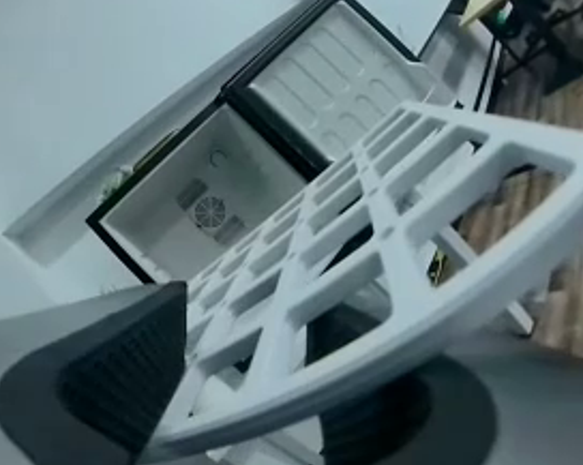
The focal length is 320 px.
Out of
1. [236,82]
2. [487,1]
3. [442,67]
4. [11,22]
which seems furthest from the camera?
[442,67]

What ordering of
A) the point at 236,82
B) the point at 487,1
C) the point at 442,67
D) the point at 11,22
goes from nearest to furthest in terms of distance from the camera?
the point at 236,82 → the point at 11,22 → the point at 487,1 → the point at 442,67

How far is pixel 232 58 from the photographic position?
3.972 ft

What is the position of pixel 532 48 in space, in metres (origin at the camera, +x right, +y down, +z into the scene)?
(1.950, -1.271, 1.995)

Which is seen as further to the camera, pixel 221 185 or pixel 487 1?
pixel 487 1

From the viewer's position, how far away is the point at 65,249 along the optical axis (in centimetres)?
97.7

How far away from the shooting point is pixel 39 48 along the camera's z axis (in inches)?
33.06

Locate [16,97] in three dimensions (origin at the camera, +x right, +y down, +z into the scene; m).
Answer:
(-0.946, -0.410, 0.801)

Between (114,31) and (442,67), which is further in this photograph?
(442,67)

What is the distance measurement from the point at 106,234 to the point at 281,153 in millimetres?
409

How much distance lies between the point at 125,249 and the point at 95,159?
549 millimetres

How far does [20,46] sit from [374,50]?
124.4 centimetres

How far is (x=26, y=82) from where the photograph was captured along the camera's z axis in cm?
81.8

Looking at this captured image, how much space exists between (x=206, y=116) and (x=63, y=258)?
0.769m

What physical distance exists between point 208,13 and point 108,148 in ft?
2.472

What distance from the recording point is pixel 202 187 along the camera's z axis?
2.770 feet

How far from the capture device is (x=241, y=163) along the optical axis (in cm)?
87.0

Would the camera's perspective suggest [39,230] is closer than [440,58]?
Yes

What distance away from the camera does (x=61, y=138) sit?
0.870m

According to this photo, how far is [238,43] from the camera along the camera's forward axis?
119.3 centimetres

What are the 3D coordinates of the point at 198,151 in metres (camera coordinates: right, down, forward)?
(-0.244, -0.208, 0.807)

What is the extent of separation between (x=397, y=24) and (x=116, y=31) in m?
1.397

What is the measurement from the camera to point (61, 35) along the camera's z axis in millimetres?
877
